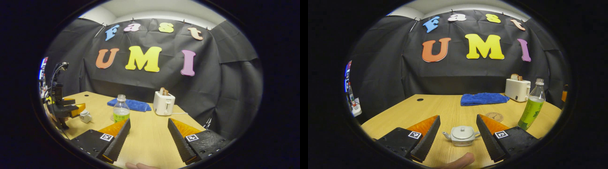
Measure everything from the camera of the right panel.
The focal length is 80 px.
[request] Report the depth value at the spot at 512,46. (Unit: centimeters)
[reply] 47.3 centimeters.
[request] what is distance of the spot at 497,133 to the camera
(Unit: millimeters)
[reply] 65 millimeters.
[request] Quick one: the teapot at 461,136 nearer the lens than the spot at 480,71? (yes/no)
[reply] Yes.
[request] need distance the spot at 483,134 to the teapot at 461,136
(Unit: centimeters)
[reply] 5.5 centimeters.
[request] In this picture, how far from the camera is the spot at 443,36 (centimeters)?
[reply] 59.6 centimeters.
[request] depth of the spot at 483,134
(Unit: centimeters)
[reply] 9.1 centimeters.
